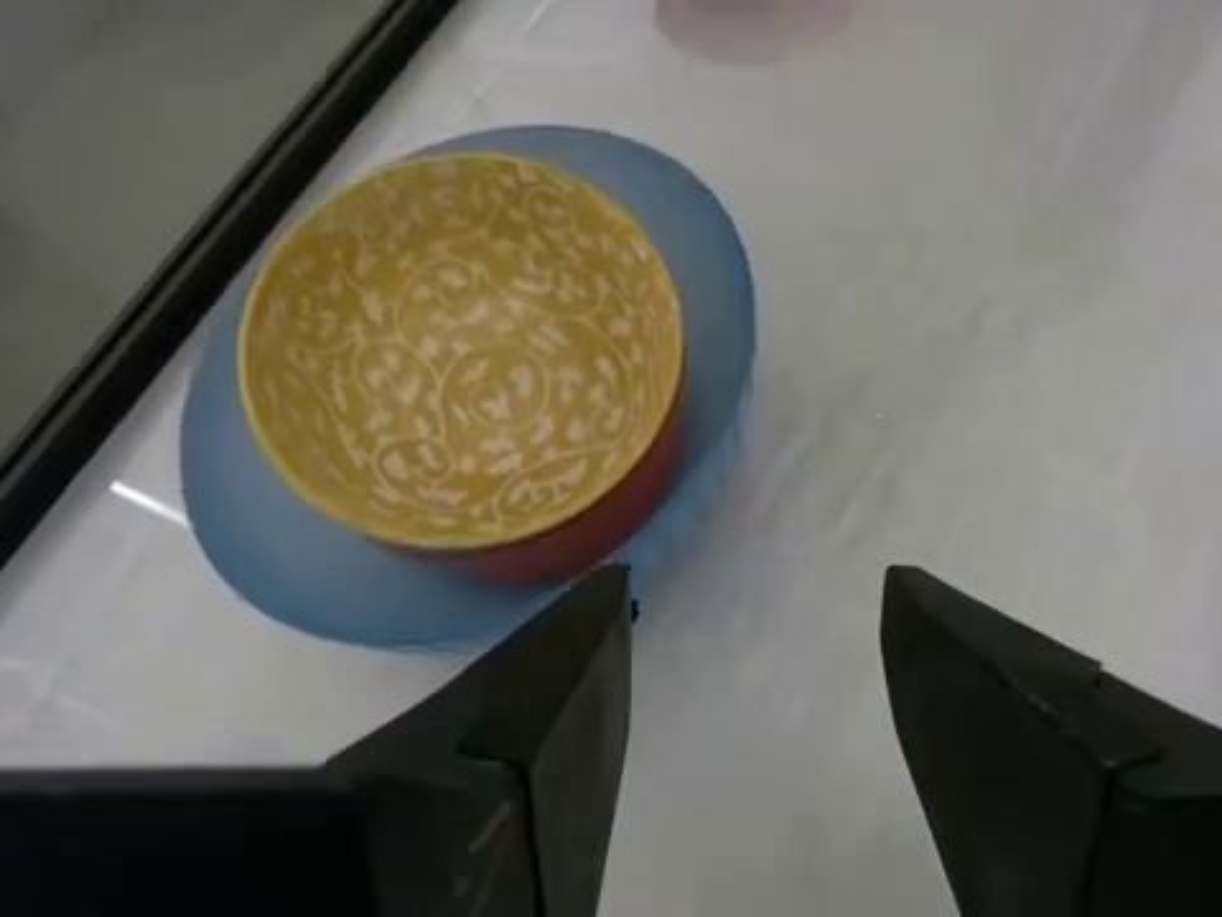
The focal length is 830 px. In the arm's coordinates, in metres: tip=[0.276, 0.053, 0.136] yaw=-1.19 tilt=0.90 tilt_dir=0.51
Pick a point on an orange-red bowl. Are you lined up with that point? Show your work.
Orange-red bowl: pixel (612, 520)
Going straight down, the gripper lands at: (824, 795)
Offset right in the image ≈ -0.045 m
Offset up in the image ≈ 0.056 m
Image right, in the arm's axes = (cos(yaw), sin(yaw)) = (cos(-1.19), sin(-1.19)) = (0.372, -0.928)
Image up, in the arm's axes = (-sin(yaw), cos(yaw)) = (0.928, 0.372)
Move = offset right × image right + offset up × image up = -0.045 × (0.372, -0.928) + 0.056 × (0.928, 0.372) = (0.035, 0.063) m
Target = tip + move = (0.276, 0.053) + (0.035, 0.063) = (0.311, 0.116) m
Distance to move = √(0.035² + 0.063²) = 0.072 m
Lined up (within 0.02 m)? 0.072 ≥ 0.02, so no
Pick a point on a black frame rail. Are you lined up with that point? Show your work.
Black frame rail: pixel (159, 357)
Going straight down, the gripper lands at: (824, 795)
Offset right in the image ≈ -0.258 m
Offset up in the image ≈ 0.176 m
Image right, in the arm's axes = (cos(yaw), sin(yaw)) = (cos(-1.19), sin(-1.19)) = (0.372, -0.928)
Image up, in the arm's axes = (-sin(yaw), cos(yaw)) = (0.928, 0.372)
Move = offset right × image right + offset up × image up = -0.258 × (0.372, -0.928) + 0.176 × (0.928, 0.372) = (0.067, 0.305) m
Target = tip + move = (0.276, 0.053) + (0.067, 0.305) = (0.343, 0.358) m
Distance to move = √(0.067² + 0.305²) = 0.312 m
Lined up (within 0.02 m)? 0.312 ≥ 0.02, so no
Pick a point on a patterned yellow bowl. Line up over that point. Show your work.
Patterned yellow bowl: pixel (462, 345)
Going straight down, the gripper lands at: (824, 795)
Offset right in the image ≈ -0.090 m
Offset up in the image ≈ 0.112 m
Image right, in the arm's axes = (cos(yaw), sin(yaw)) = (cos(-1.19), sin(-1.19)) = (0.372, -0.928)
Image up, in the arm's axes = (-sin(yaw), cos(yaw)) = (0.928, 0.372)
Move = offset right × image right + offset up × image up = -0.090 × (0.372, -0.928) + 0.112 × (0.928, 0.372) = (0.070, 0.125) m
Target = tip + move = (0.276, 0.053) + (0.070, 0.125) = (0.346, 0.178) m
Distance to move = √(0.070² + 0.125²) = 0.143 m
Lined up to begin with (within 0.02 m)? 0.143 ≥ 0.02, so no
